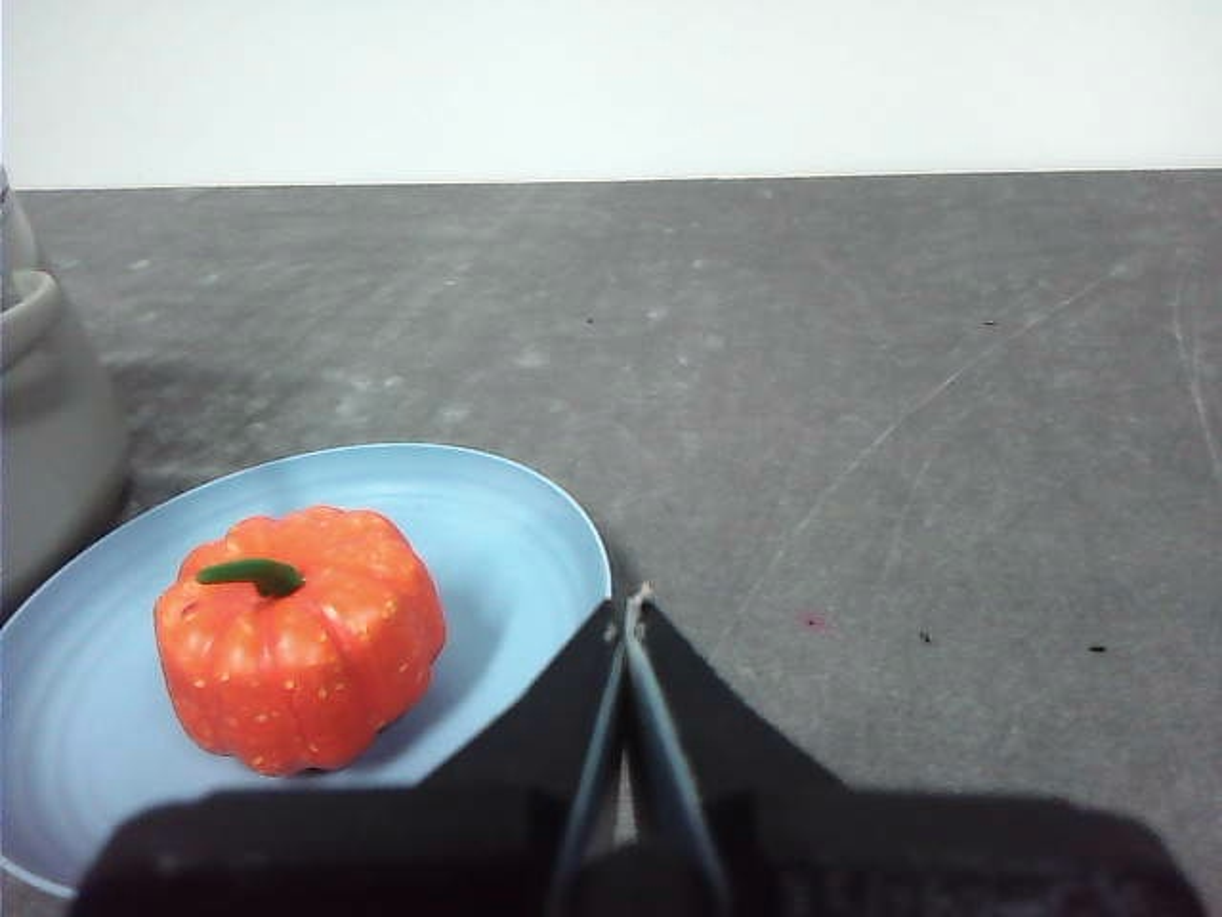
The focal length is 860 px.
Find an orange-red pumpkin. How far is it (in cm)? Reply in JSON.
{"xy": [298, 635], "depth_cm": 23.1}
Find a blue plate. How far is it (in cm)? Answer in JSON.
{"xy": [516, 526], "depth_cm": 33.7}
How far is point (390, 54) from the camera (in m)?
0.74
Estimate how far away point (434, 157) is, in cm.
77.8
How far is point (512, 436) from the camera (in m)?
0.41
